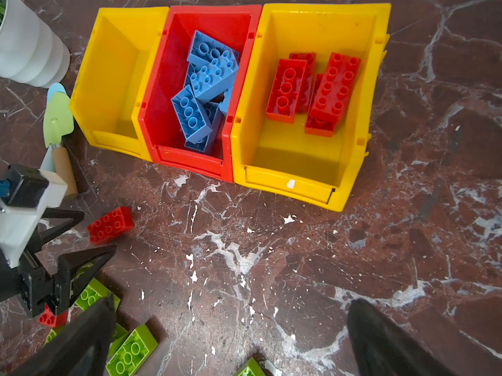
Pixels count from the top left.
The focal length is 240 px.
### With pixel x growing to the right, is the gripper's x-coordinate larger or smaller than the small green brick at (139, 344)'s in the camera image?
larger

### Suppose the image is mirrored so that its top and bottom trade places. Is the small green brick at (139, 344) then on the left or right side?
left

